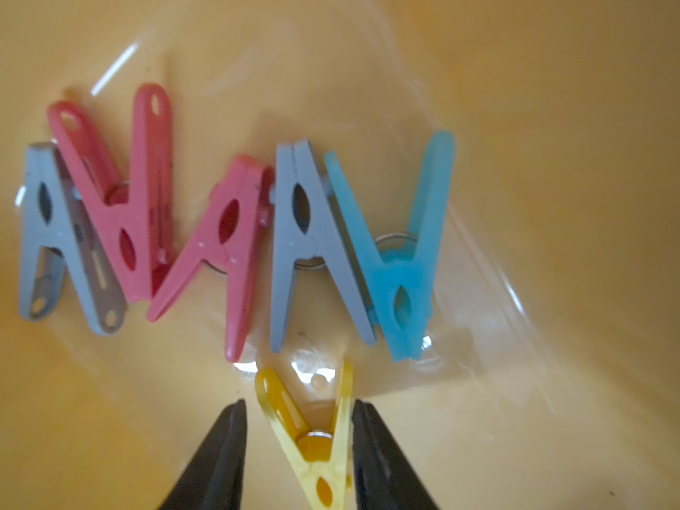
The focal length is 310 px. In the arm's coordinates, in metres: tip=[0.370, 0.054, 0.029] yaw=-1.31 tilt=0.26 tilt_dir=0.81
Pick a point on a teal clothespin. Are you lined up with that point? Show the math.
Teal clothespin: pixel (399, 270)
Going straight down, the gripper lands at: (308, 391)
Error right in the image ~ 0.025 m
Error up in the image ~ 0.046 m
Image right, in the arm's axes = (cos(yaw), sin(yaw)) = (cos(-1.31), sin(-1.31)) = (0.258, -0.966)
Image up, in the arm's axes = (-sin(yaw), cos(yaw)) = (0.966, 0.258)
Move = error right * image right + error up * image up = 0.025 * (0.258, -0.966) + 0.046 * (0.966, 0.258) = (0.051, -0.012) m
Goal = tip + move = (0.370, 0.054) + (0.051, -0.012) = (0.421, 0.042) m
Distance to move = sqrt(0.051**2 + (-0.012)**2) = 0.052 m
Lined up (within 0.02 m)? 0.052 >= 0.02, so no
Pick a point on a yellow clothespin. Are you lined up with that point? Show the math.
Yellow clothespin: pixel (315, 451)
Going straight down, the gripper lands at: (308, 391)
Error right in the image ~ 0.004 m
Error up in the image ~ -0.016 m
Image right, in the arm's axes = (cos(yaw), sin(yaw)) = (cos(-1.31), sin(-1.31)) = (0.258, -0.966)
Image up, in the arm's axes = (-sin(yaw), cos(yaw)) = (0.966, 0.258)
Move = error right * image right + error up * image up = 0.004 * (0.258, -0.966) + (-0.016) * (0.966, 0.258) = (-0.014, -0.008) m
Goal = tip + move = (0.370, 0.054) + (-0.014, -0.008) = (0.356, 0.046) m
Distance to move = sqrt((-0.014)**2 + (-0.008)**2) = 0.016 m
Lined up (within 0.02 m)? 0.016 < 0.02, so yes
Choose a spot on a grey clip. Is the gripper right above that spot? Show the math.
Grey clip: pixel (60, 241)
Going straight down, the gripper lands at: (308, 391)
Error right in the image ~ -0.076 m
Error up in the image ~ 0.048 m
Image right, in the arm's axes = (cos(yaw), sin(yaw)) = (cos(-1.31), sin(-1.31)) = (0.258, -0.966)
Image up, in the arm's axes = (-sin(yaw), cos(yaw)) = (0.966, 0.258)
Move = error right * image right + error up * image up = -0.076 * (0.258, -0.966) + 0.048 * (0.966, 0.258) = (0.027, 0.086) m
Goal = tip + move = (0.370, 0.054) + (0.027, 0.086) = (0.397, 0.140) m
Distance to move = sqrt(0.027**2 + 0.086**2) = 0.090 m
Lined up (within 0.02 m)? 0.090 >= 0.02, so no
